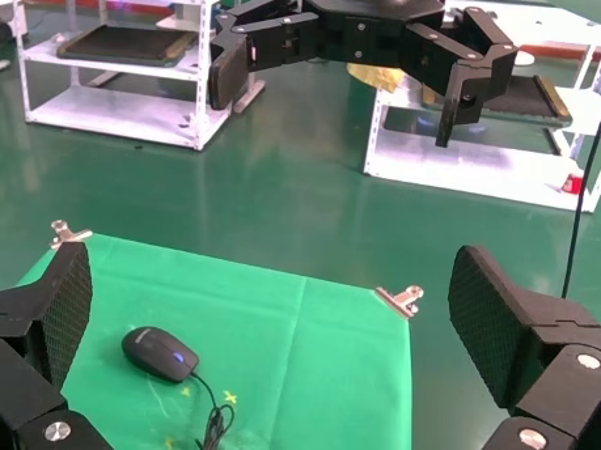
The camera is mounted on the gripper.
distance camera the spot at (238, 347)
In centimetres, please. Roughly is fine. 79 centimeters
Distance of the spot at (324, 390) relative to the spot at (367, 370)? In centimetres, please. Roughly is fine. 7 centimeters
Compute the depth of the spot at (549, 416) in camera coordinates. In centimetres, please. Roughly is fine. 9 centimeters
